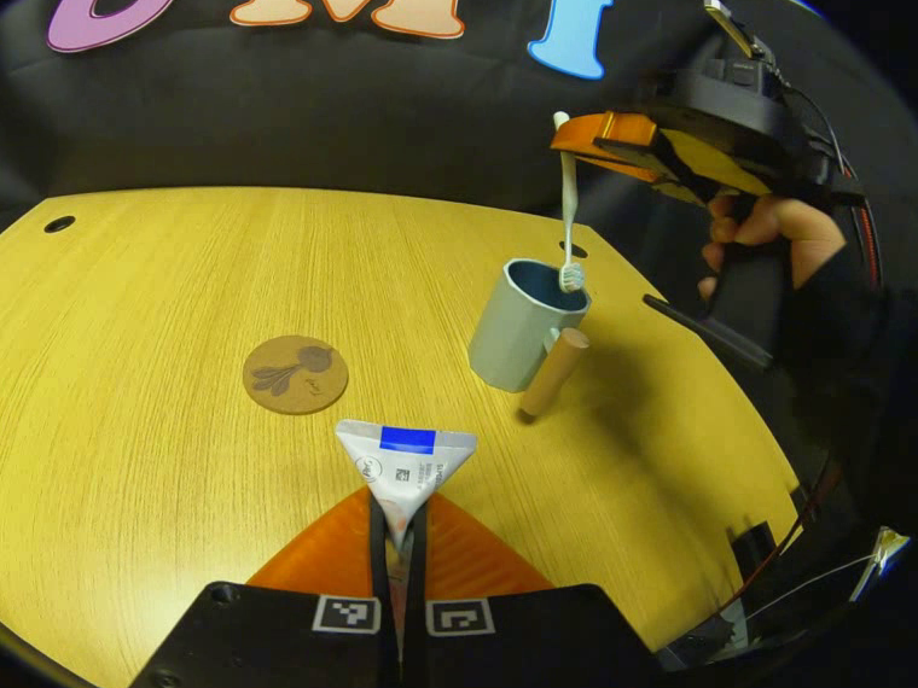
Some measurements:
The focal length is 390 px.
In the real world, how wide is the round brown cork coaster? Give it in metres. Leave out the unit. 0.079
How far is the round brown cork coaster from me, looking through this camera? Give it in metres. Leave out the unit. 0.278
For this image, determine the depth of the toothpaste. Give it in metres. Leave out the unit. 0.129
